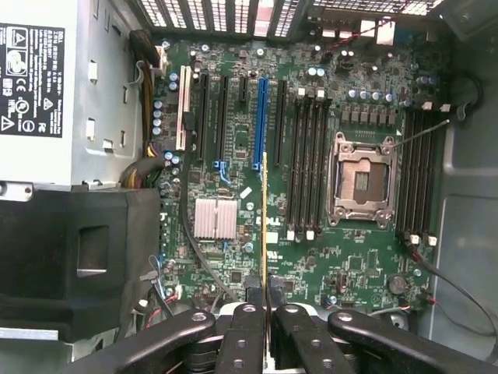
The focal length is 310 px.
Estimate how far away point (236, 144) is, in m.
0.331
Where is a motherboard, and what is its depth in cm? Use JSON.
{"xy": [327, 112], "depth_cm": 32.9}
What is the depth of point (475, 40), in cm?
29.7
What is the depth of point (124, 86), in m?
0.265
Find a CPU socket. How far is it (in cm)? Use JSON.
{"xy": [362, 169], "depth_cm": 33.4}
